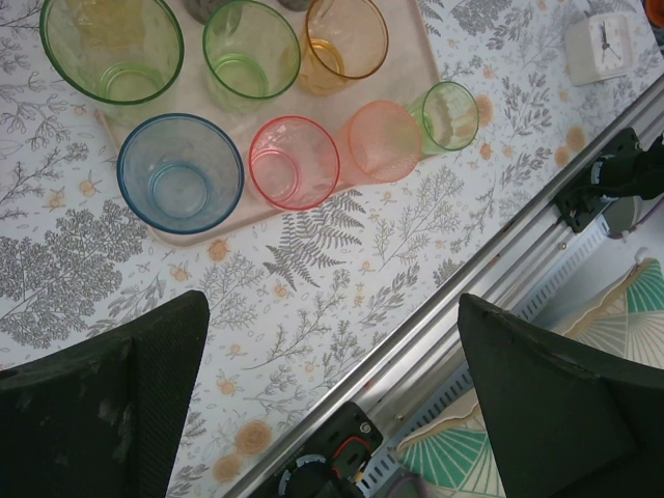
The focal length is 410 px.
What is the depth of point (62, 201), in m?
0.38
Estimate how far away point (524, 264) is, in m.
0.58
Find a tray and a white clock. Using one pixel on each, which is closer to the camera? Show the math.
Tray: pixel (409, 73), depth: about 49.8 cm
White clock: pixel (598, 44), depth: about 57.6 cm
Compare the depths: 49.8 < 57.6
Answer: tray
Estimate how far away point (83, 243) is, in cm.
38.2
